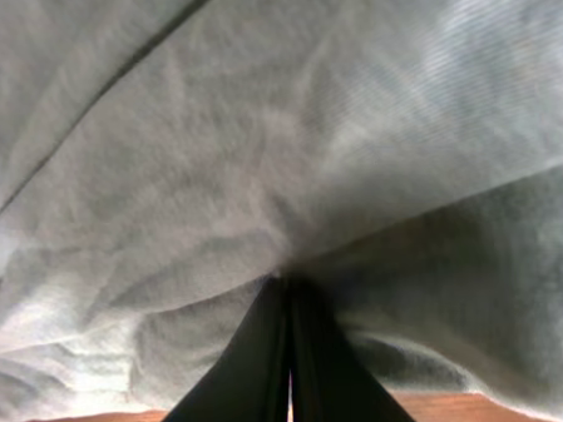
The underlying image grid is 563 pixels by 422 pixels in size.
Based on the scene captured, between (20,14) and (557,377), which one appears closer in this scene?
(557,377)

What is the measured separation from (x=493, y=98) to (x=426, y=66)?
1.1 cm

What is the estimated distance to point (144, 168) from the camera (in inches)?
3.94

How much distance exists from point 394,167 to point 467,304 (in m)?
0.030

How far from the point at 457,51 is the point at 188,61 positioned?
4.9 cm

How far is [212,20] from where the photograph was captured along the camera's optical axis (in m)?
0.074

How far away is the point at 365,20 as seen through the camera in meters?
0.063

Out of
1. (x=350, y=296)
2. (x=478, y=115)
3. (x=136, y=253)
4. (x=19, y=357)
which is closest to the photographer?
(x=478, y=115)

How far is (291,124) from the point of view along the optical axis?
7.8 cm

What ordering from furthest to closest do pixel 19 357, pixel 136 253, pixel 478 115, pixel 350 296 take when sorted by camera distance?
1. pixel 19 357
2. pixel 136 253
3. pixel 350 296
4. pixel 478 115

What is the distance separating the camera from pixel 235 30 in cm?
7.3

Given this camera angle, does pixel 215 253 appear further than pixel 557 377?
Yes

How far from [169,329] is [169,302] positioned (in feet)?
0.040

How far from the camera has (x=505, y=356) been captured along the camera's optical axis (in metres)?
0.073

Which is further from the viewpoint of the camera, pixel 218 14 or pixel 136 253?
pixel 136 253

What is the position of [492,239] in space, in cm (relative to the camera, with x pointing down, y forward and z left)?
(0.5, 7.1, -3.8)

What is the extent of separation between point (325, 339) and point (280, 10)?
2.19 inches

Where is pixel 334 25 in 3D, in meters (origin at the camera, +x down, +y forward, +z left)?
(-0.030, 0.066, -0.009)

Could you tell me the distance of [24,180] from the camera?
12.5 cm

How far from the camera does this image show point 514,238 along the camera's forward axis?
0.069 metres

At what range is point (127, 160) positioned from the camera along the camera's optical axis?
0.101m

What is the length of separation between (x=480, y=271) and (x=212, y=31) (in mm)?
66

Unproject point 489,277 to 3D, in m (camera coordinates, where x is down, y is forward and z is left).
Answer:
(0.012, 0.073, -0.038)
